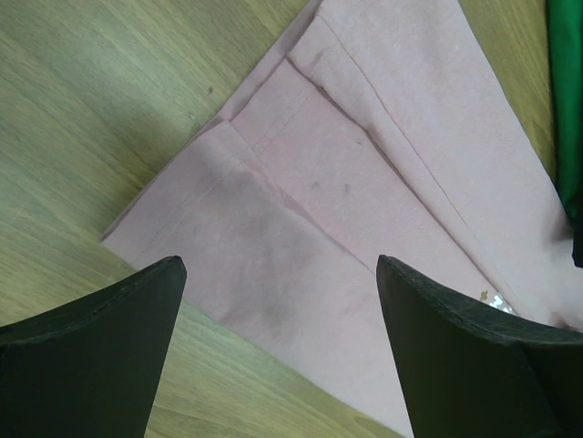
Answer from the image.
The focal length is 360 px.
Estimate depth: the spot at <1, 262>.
7.0 inches
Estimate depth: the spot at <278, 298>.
9.6 inches
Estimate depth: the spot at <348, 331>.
10.8 inches
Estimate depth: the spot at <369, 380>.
11.7 inches
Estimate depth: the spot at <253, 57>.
7.9 inches
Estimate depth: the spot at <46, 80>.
6.5 inches
